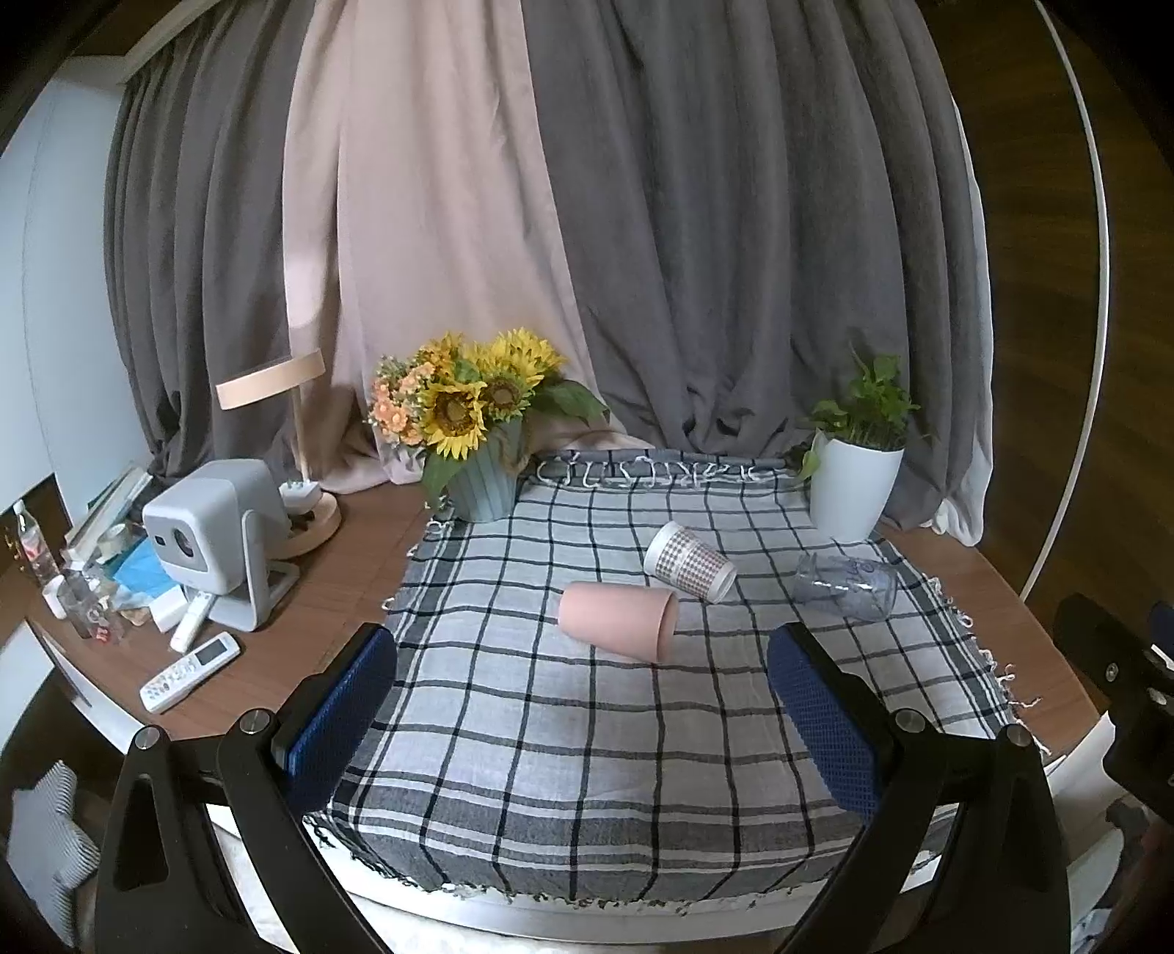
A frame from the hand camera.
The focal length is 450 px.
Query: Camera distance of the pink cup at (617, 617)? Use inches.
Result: 16.1 inches
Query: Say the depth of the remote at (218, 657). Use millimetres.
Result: 380 millimetres
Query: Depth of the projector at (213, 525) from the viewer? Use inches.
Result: 14.9 inches
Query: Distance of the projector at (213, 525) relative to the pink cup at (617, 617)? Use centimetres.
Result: 44.9 centimetres
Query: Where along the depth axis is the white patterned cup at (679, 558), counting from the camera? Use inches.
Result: 19.5 inches
